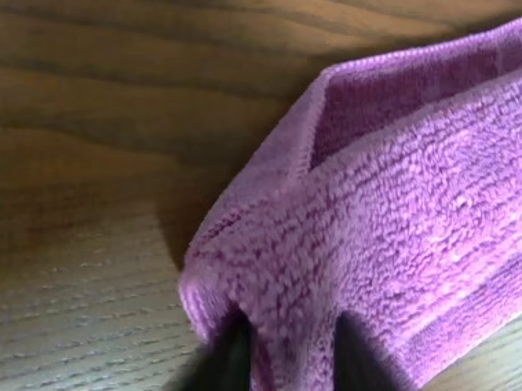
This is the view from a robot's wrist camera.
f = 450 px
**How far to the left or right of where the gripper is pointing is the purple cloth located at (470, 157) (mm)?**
right 51 mm

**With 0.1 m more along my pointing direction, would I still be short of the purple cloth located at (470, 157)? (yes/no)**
no

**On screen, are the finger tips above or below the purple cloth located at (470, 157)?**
below

